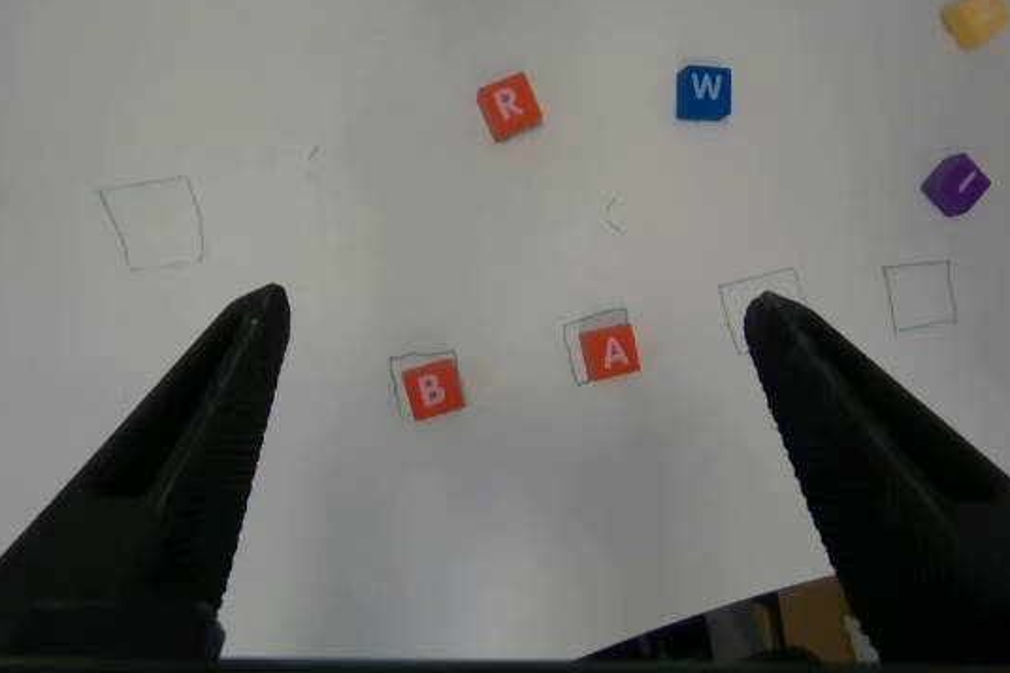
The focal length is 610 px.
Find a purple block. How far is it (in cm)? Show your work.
Position in the image: (956, 183)
Opposite edges: (937, 166), (973, 202)
Size in pixels = √((973 − 937)² + (202 − 166)²) = 51 px
Actual size ≈ 3.4 cm
Distance = focal length × actual size / size in pixels = 610 × 3.4 / 51 = 40.7 cm
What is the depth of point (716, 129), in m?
0.396
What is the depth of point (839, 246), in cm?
40.9
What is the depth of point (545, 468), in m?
0.380
